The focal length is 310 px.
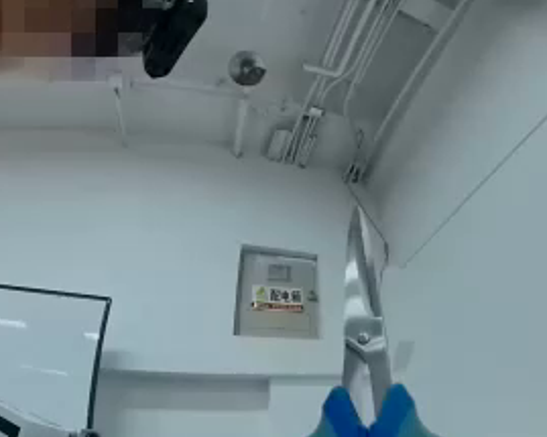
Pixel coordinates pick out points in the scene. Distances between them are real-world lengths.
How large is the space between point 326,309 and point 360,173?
3.828ft

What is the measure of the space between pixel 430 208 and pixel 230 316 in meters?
1.208

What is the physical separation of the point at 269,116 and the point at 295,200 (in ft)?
1.925

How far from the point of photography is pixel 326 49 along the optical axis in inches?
71.89

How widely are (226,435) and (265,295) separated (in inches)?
29.88

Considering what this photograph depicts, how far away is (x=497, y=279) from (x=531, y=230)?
23.7 centimetres

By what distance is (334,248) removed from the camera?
192.4 cm

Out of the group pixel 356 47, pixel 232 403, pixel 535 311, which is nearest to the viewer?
pixel 535 311

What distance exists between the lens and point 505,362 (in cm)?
80.4

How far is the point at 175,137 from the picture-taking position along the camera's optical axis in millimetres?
2342

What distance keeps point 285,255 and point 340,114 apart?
1014 mm

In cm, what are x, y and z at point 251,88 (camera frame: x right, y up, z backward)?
(-15.7, 80.5, -201.9)

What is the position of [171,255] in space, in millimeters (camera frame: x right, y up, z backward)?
(-560, -181, -1746)

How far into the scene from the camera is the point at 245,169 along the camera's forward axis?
7.443ft

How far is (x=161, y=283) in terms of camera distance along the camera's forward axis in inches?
64.10

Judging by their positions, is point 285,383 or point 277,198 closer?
point 285,383

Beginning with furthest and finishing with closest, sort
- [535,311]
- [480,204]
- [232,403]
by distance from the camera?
[232,403]
[480,204]
[535,311]

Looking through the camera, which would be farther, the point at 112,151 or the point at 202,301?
the point at 112,151

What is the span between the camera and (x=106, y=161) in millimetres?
2149

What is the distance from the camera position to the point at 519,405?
67.7 cm

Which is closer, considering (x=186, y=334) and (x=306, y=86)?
(x=186, y=334)

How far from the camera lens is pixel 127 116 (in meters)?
2.195

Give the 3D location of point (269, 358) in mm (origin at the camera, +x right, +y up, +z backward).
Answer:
(-45, -673, -1418)
